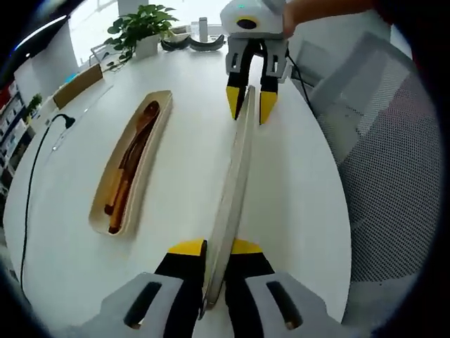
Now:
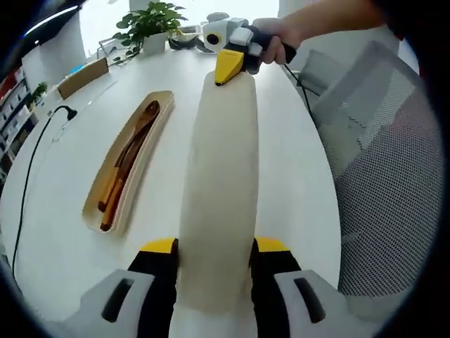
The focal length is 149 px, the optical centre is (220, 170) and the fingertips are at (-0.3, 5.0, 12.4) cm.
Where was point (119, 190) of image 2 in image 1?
[126, 192]
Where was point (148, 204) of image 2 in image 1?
[156, 203]
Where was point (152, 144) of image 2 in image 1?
[155, 144]
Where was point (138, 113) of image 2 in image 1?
[138, 114]
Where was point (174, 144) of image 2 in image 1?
[177, 141]
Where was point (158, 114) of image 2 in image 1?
[159, 114]
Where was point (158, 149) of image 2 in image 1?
[161, 149]
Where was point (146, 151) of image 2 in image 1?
[150, 151]
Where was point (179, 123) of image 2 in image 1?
[180, 121]
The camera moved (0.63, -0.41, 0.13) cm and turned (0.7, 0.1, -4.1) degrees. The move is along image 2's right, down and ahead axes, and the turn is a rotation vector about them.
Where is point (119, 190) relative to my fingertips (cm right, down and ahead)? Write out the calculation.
In image 1: (126, 192)
Lens distortion: too large to triangulate
Depth by eye ~ 13.3 cm
Right of the camera ~ -10.8 cm
Down from the camera ~ 2.1 cm
Offset = (right, down, depth) - fingertips = (-10.8, 2.1, 13.3) - (-0.3, 5.0, 12.4) = (-10.5, -2.9, 0.9) cm
If I closed now, would that point be between the fingertips? no
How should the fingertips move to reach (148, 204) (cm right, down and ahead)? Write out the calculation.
In image 1: (156, 203)
Lens distortion: small
Corrected for the turn = (156, 203) rotated by (-0.7, -0.1, 4.1) degrees = (153, 200)
Disparity in x = 153 - 148 = 5 px, too small to triangulate
Depth by eye ~ 13.8 cm
Right of the camera ~ -7.5 cm
Down from the camera ~ 3.5 cm
Offset = (right, down, depth) - fingertips = (-7.5, 3.5, 13.8) - (-0.3, 5.0, 12.4) = (-7.2, -1.5, 1.4) cm
If I closed now, would that point be between the fingertips? no
